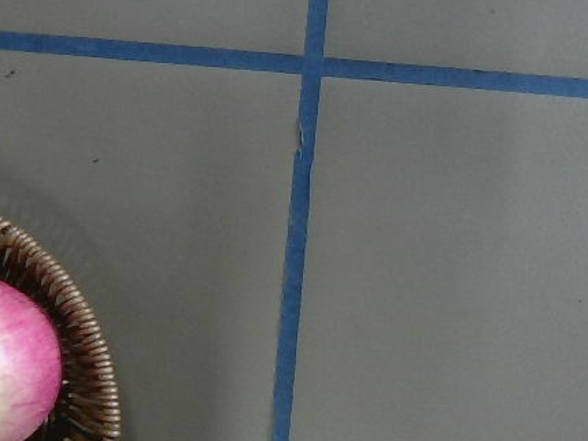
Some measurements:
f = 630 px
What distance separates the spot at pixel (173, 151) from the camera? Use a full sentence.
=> The spot at pixel (173, 151) sits 340 mm from the camera.
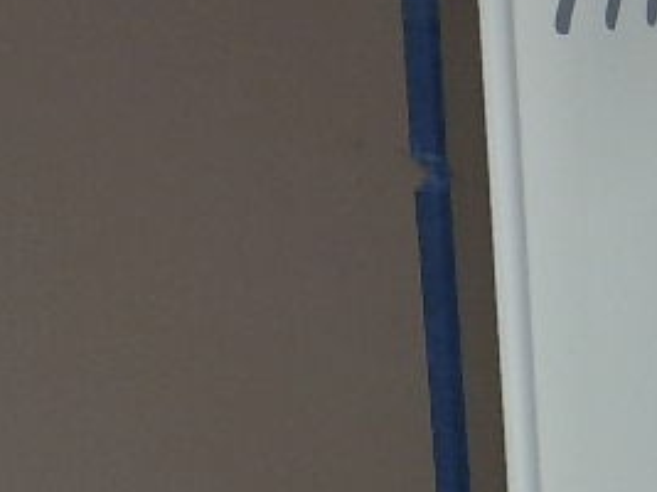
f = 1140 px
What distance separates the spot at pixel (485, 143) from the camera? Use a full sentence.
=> The spot at pixel (485, 143) sits 322 mm from the camera.
